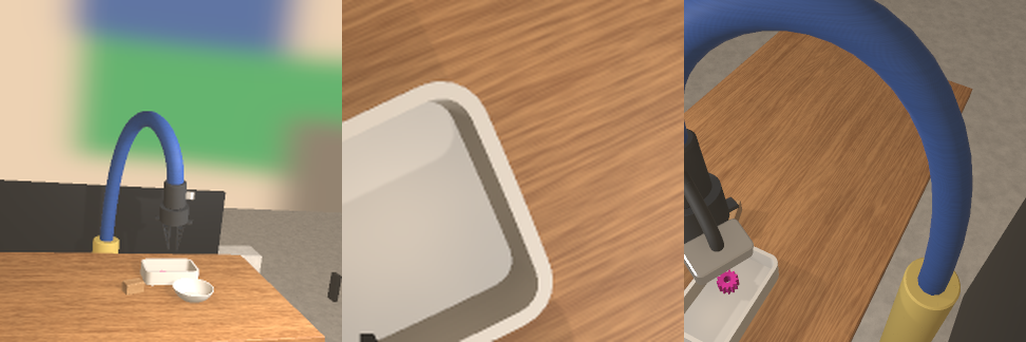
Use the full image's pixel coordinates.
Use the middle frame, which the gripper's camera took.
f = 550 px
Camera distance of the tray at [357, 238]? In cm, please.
21.7 centimetres

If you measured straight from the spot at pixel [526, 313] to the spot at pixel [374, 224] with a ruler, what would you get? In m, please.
0.072 metres

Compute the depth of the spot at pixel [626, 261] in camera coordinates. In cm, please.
25.8 centimetres

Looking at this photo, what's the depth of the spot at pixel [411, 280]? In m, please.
0.225 metres

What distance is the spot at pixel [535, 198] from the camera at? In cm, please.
24.1 centimetres

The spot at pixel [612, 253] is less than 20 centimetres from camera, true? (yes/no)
no

